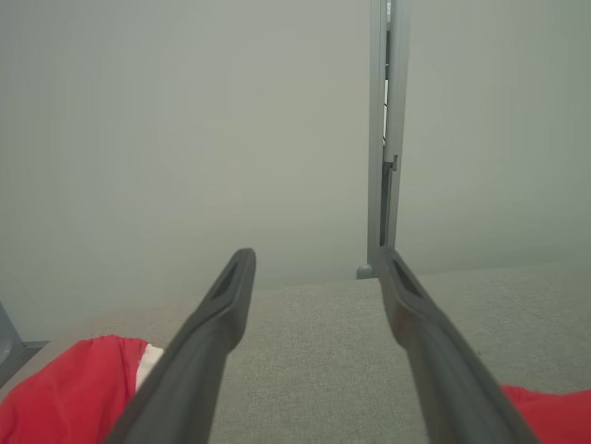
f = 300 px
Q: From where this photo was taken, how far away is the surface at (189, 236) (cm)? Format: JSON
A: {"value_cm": 70.3}
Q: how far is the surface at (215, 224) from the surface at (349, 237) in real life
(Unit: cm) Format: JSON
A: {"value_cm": 30.4}
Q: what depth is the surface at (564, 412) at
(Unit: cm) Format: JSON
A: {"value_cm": 18.1}
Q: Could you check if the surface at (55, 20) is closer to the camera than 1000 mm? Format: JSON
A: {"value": true}
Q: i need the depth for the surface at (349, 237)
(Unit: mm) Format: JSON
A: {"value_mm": 704}
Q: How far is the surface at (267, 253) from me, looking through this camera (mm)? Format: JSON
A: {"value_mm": 719}
